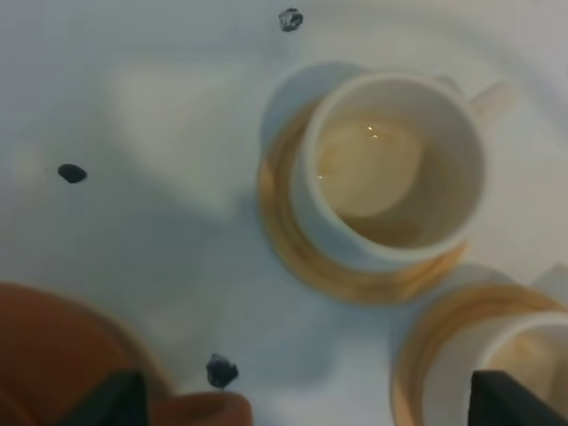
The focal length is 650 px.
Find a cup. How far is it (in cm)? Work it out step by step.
Location: (427, 223)
Edges: (362, 270), (420, 74)
Apparent size = √((420 - 362)² + (270 - 74)²) = 204 px
Actual size ≈ 5.9 cm
Depth = focal length × actual size / apparent size = 650 × 5.9 / 204 = 18.8 cm
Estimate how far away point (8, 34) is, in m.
0.214
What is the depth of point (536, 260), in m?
0.224
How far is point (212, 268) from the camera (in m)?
0.210
